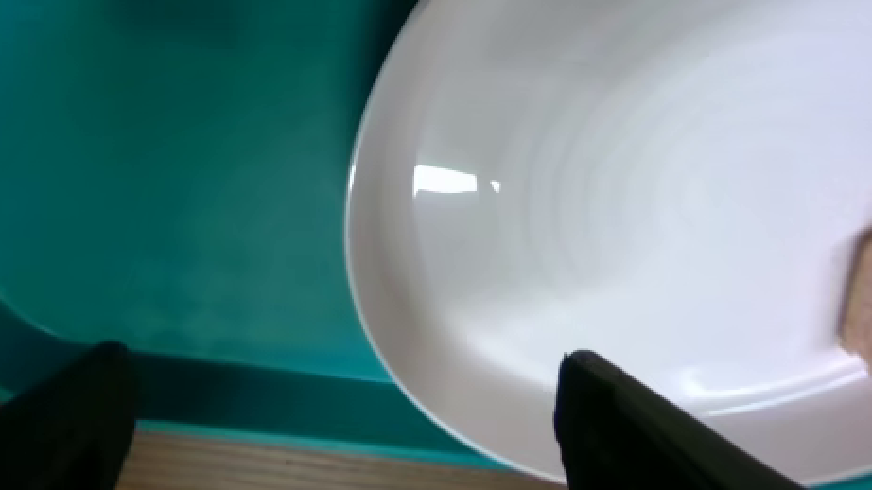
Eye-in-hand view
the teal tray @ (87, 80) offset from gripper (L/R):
57 millimetres left.
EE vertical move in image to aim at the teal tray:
Up.
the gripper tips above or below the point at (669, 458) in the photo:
Above.
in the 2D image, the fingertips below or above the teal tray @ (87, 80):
Below.
